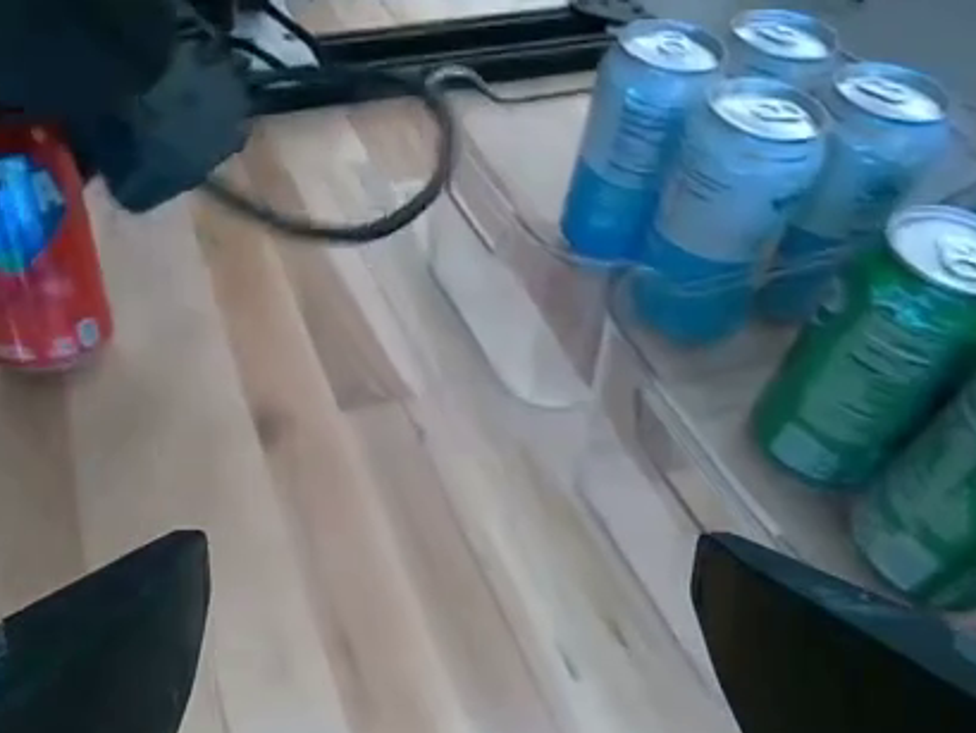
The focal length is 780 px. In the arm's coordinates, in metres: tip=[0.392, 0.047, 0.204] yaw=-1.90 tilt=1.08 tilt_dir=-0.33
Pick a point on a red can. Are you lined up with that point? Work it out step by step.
Red can: at (41, 311)
Going straight down, the gripper lands: below the image
Gap right in the image ≈ -0.168 m
Gap up in the image ≈ 0.222 m
Image right, in the arm's axes = (cos(yaw), sin(yaw)) = (cos(-1.90), sin(-1.90)) = (-0.323, -0.946)
Image up, in the arm's axes = (-sin(yaw), cos(yaw)) = (0.946, -0.323)
Move = gap right × image right + gap up × image up = -0.168 × (-0.323, -0.946) + 0.222 × (0.946, -0.323) = (0.264, 0.087) m
Goal = tip + move = (0.392, 0.047) + (0.264, 0.087) = (0.656, 0.134) m
Length of the move = √(0.264² + 0.087²) = 0.278 m
Lined up (within 0.02 m)? 0.278 ≥ 0.02, so no
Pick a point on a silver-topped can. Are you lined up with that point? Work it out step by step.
Silver-topped can: at (783, 44)
Going straight down, the gripper lands: below the image
Gap right in the image ≈ 0.199 m
Gap up in the image ≈ 0.360 m
Image right, in the arm's axes = (cos(yaw), sin(yaw)) = (cos(-1.90), sin(-1.90)) = (-0.323, -0.946)
Image up, in the arm's axes = (-sin(yaw), cos(yaw)) = (0.946, -0.323)
Move = gap right × image right + gap up × image up = 0.199 × (-0.323, -0.946) + 0.360 × (0.946, -0.323) = (0.276, -0.305) m
Goal = tip + move = (0.392, 0.047) + (0.276, -0.305) = (0.668, -0.258) m
Length of the move = √(0.276² + (-0.305)²) = 0.411 m
Lined up (within 0.02 m)? 0.411 ≥ 0.02, so no
